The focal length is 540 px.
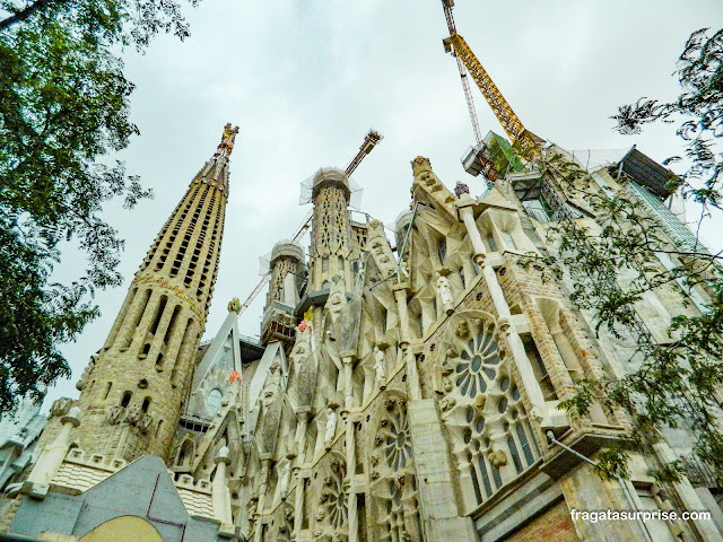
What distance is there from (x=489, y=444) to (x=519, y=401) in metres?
1.01

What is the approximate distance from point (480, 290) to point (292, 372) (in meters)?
13.8

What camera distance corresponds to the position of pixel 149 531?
12078 mm

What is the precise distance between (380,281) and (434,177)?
11.9ft

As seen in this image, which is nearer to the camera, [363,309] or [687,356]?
[687,356]

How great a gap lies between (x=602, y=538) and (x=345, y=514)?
325 inches

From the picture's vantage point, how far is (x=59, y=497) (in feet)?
39.0

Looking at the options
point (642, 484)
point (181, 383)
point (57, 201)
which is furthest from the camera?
point (181, 383)

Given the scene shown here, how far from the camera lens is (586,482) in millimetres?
6984

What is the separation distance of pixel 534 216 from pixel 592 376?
6369mm

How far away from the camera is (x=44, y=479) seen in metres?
12.0

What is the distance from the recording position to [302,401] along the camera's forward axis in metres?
18.6

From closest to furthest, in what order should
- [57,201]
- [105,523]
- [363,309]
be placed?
[57,201], [105,523], [363,309]

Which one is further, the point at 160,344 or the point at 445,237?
the point at 160,344

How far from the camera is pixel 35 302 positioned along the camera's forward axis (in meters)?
8.59

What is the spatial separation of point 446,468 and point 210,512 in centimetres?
717

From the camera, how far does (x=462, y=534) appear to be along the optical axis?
8.88 metres

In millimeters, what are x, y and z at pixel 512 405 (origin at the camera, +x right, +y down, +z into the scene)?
(2518, 2254, 9000)

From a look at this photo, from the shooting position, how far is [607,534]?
20.9 ft

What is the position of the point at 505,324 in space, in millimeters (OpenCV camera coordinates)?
(2413, 899, 9031)

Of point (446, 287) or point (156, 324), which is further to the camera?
point (156, 324)

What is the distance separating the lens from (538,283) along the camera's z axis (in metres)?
9.80

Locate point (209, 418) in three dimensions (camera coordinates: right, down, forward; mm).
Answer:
(-9918, 9623, 35188)
